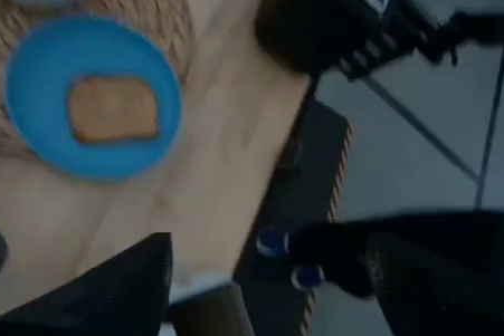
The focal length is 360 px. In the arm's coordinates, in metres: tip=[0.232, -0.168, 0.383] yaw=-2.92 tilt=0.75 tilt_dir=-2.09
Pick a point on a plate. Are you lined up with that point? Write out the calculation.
Plate: pixel (79, 47)
Spot straight below the gripper: (79, 251)
Gap right in the picture ≈ -0.022 m
Gap up in the picture ≈ 0.247 m
Picture right, in the arm's axes = (cos(yaw), sin(yaw)) = (cos(-2.92), sin(-2.92)) = (-0.976, -0.220)
Picture up, in the arm's axes = (-sin(yaw), cos(yaw)) = (0.220, -0.976)
Move = gap right × picture right + gap up × picture up = -0.022 × (-0.976, -0.220) + 0.247 × (0.220, -0.976) = (0.076, -0.236) m
Target = tip + move = (0.232, -0.168) + (0.076, -0.236) = (0.308, -0.404) m
Length of the move = √(0.076² + (-0.236)²) = 0.248 m
Lined up (within 0.02 m)? 0.248 ≥ 0.02, so no
